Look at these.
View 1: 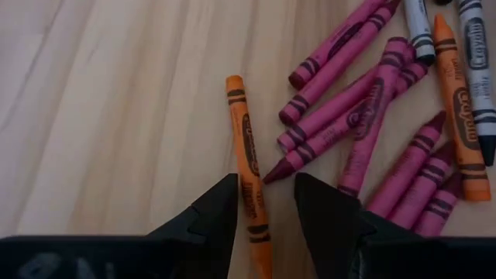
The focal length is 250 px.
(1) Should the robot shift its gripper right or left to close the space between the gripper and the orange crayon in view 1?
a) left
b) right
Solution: b)
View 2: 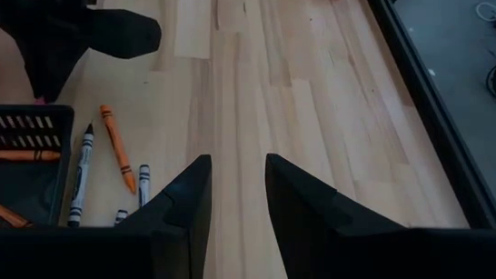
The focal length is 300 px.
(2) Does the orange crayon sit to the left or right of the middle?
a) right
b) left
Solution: b)
